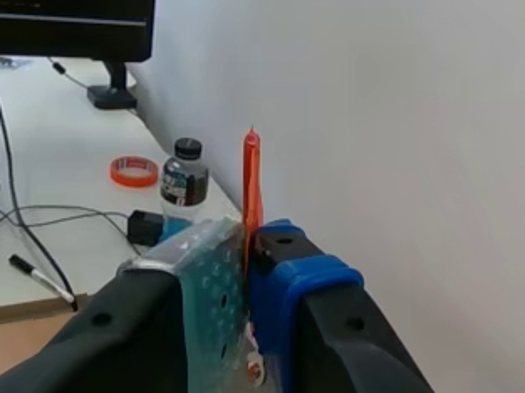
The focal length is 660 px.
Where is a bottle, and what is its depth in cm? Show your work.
Pixel: (185, 180)
Edges: (161, 188), (207, 188)
Size in pixels = 207 − 161 = 46 px
Physical size ≈ 6.6 cm
Distance = focal length × physical size ÷ size in pixels = 660 × 6.6 ÷ 46 = 94.7 cm
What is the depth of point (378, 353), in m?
0.084
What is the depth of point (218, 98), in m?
1.314
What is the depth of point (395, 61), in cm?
85.6
